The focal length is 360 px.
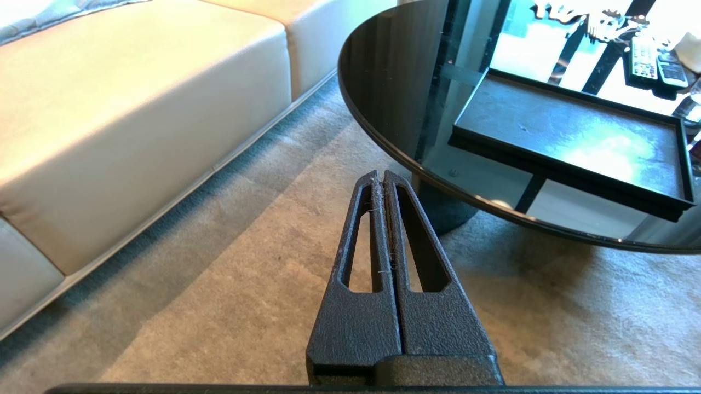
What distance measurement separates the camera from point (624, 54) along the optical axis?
0.850 metres

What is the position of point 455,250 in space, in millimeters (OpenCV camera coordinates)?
(288, 127, 982)

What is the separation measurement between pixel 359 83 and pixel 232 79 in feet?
1.231

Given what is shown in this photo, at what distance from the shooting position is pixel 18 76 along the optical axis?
0.733 m

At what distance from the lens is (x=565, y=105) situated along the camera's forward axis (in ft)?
2.214

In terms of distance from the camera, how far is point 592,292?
2.972 ft

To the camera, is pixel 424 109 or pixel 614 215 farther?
pixel 424 109

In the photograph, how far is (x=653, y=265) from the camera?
966 mm

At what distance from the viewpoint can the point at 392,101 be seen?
26.73 inches

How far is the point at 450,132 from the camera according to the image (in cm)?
62.0

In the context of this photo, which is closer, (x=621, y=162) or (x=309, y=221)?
(x=621, y=162)

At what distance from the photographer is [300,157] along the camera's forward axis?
1258 mm

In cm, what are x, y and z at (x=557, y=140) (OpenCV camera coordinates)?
(35.0, -10.8, 60.1)

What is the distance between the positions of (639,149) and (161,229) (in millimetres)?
1115

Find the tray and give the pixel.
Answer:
(569, 137)

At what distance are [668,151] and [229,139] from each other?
0.968 m

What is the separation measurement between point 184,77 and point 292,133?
590mm

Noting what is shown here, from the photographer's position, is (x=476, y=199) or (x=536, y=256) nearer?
(x=476, y=199)
